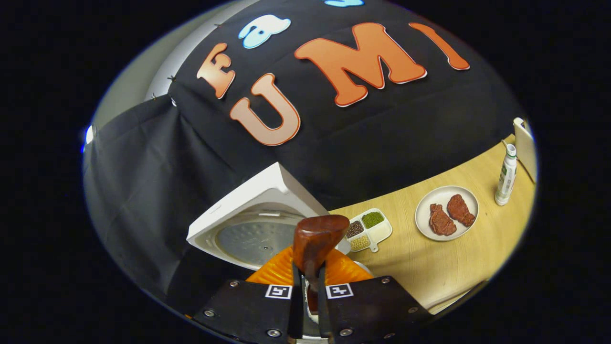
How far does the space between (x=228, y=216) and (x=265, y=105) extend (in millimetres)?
556

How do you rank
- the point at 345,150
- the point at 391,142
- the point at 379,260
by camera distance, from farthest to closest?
the point at 345,150 → the point at 391,142 → the point at 379,260

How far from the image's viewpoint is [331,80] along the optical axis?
0.410 meters

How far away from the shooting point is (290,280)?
0.078 meters

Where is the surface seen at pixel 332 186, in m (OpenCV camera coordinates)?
(0.126, 0.055, 0.704)

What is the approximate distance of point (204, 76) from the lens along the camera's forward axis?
0.509 metres

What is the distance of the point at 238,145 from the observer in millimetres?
741

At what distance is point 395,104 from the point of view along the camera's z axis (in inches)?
15.63

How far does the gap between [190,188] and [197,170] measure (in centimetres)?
15.4

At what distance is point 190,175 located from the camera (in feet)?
2.465

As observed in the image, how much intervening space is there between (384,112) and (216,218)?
548 mm

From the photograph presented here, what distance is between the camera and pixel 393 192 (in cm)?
54.2

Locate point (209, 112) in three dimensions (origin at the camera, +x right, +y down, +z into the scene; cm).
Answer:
(-53.3, -40.0, 65.8)

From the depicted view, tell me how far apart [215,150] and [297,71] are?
72.4 centimetres

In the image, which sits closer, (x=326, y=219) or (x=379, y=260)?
(x=326, y=219)

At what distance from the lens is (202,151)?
0.830 metres

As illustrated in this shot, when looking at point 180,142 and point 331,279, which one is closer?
point 331,279

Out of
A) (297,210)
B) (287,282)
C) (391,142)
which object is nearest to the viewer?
(287,282)

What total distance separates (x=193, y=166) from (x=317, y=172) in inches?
30.77

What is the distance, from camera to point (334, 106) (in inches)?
18.60

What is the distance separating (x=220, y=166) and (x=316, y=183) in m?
0.638

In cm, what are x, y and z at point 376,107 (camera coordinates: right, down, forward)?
(23.6, -26.0, 42.7)

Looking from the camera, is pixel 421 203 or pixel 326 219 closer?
pixel 326 219
